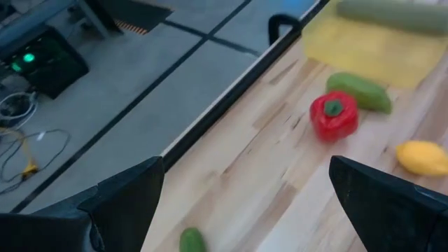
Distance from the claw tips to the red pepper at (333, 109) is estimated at 0.314 meters.
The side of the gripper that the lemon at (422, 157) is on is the right.
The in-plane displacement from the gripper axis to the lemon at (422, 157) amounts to 0.280 meters to the right and 0.098 meters down.
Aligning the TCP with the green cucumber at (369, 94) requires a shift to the right.
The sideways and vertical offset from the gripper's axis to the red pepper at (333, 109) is 0.165 meters to the right and 0.042 meters down.
